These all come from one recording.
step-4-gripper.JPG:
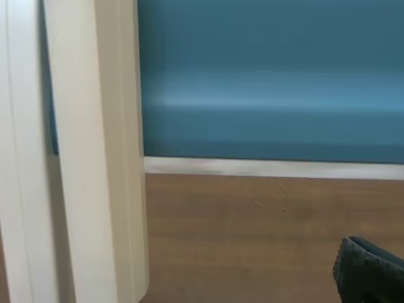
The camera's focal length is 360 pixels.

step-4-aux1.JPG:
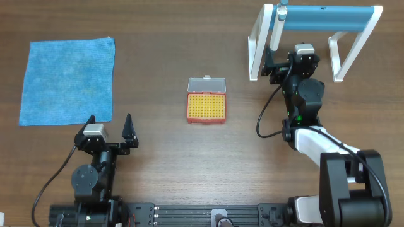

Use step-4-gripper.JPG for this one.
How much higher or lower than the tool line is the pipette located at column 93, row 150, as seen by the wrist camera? 2.1 centimetres up
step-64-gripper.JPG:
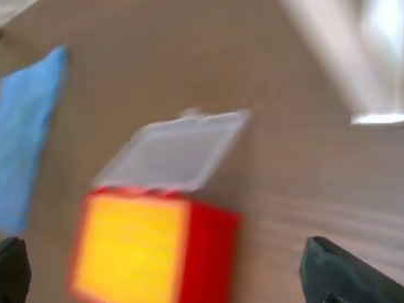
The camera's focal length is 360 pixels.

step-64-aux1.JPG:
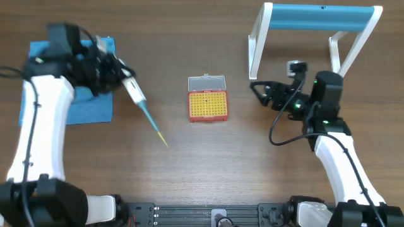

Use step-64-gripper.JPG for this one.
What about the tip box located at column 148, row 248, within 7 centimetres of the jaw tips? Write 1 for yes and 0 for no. 0
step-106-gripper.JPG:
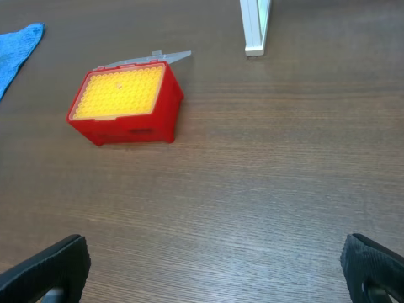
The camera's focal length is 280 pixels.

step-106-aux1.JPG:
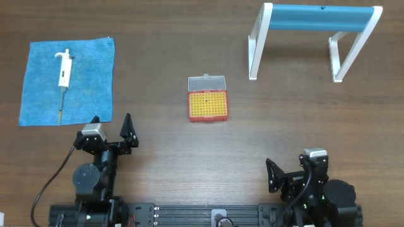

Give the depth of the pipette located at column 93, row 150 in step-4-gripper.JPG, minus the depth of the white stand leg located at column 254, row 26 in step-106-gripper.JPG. -25.9 centimetres
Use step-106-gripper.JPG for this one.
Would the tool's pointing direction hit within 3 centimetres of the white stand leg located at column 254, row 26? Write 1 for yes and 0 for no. 0
